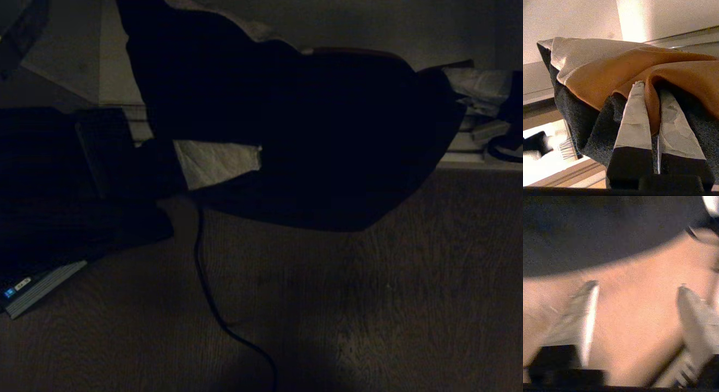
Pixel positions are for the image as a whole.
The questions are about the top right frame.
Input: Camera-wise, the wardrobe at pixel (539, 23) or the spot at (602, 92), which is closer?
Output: the spot at (602, 92)
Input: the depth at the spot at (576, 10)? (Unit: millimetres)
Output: 574 mm
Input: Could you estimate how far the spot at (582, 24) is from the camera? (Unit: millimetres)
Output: 591 mm
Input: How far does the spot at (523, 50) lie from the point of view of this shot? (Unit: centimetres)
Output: 54.3 cm
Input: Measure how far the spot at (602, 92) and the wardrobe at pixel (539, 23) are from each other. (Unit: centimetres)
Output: 48.4 cm
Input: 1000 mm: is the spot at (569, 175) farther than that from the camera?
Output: yep
